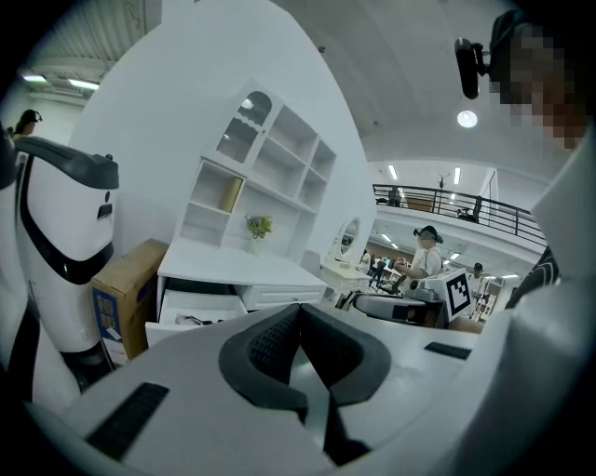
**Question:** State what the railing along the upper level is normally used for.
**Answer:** Keeping people from falling off

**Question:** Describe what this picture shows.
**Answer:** A fisheye view past a gripper's black jaws shows a white desk with shelves and an open drawer in a large indoor space, with robotic equipment and people wearing headgear around it.

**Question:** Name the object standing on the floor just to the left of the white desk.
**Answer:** It is a brown cardboard box.

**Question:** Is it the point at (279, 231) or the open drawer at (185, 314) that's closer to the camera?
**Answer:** the open drawer at (185, 314)

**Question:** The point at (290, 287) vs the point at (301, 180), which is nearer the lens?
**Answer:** the point at (290, 287)

